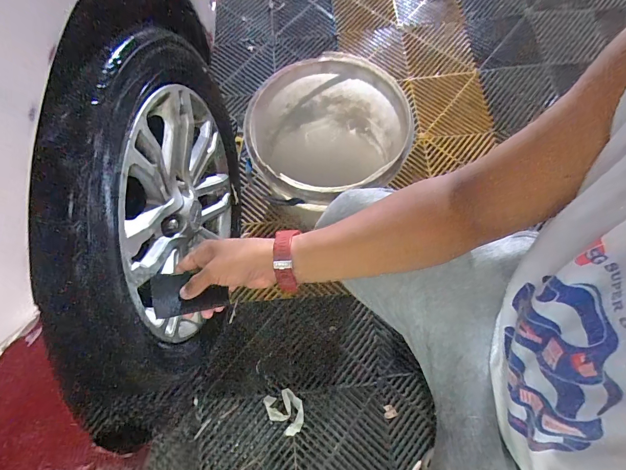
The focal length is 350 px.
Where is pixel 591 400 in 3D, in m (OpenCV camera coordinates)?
(0.221, 0.132, 0.279)

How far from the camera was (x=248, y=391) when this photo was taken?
0.758m

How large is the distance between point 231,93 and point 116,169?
703mm

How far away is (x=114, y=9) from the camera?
0.403 metres

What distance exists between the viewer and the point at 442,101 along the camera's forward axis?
0.990m

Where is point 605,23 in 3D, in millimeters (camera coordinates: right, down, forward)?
(818, -592, 982)

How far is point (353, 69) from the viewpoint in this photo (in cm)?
69.0

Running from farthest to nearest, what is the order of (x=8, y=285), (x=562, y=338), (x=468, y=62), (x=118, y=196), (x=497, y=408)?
(x=468, y=62), (x=497, y=408), (x=118, y=196), (x=562, y=338), (x=8, y=285)

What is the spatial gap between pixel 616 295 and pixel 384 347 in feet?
1.900

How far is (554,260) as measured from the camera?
1.085 feet

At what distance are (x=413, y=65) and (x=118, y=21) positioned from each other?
861mm

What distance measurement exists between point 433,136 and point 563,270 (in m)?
0.706

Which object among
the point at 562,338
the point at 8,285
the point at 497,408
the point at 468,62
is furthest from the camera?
the point at 468,62

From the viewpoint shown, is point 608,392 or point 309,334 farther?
point 309,334

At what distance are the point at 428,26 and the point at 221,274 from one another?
1070 mm

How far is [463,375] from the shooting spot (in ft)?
1.470

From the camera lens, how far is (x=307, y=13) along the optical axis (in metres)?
1.097

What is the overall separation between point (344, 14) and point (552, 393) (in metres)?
1.163

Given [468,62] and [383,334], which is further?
[468,62]

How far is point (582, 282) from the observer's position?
0.292 m

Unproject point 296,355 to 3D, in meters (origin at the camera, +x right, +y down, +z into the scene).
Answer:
(-0.037, 0.270, 0.792)

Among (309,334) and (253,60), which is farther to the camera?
(253,60)

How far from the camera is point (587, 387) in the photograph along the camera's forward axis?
282mm
